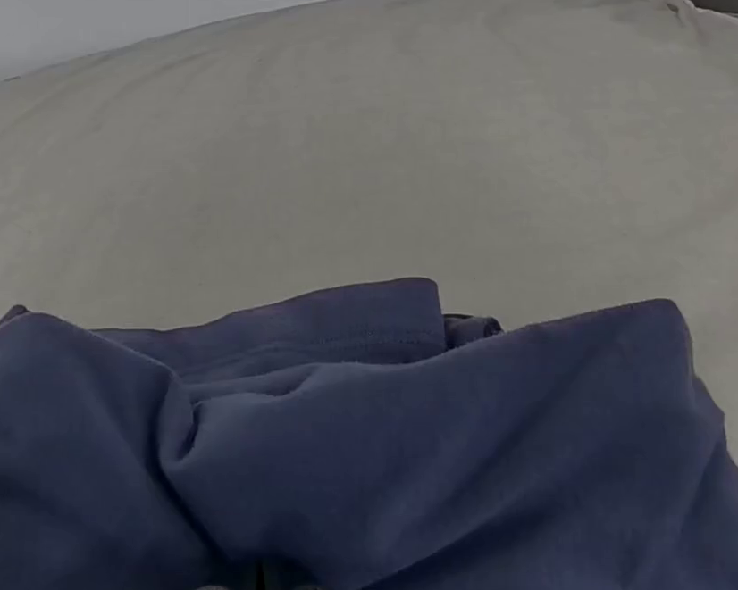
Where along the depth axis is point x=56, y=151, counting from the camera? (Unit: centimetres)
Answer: around 34.2 centimetres
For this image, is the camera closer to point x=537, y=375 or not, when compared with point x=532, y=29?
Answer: yes
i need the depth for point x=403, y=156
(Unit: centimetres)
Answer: around 27.3 centimetres
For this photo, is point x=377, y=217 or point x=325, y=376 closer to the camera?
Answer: point x=325, y=376
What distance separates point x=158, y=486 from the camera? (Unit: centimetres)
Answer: around 10.1 centimetres
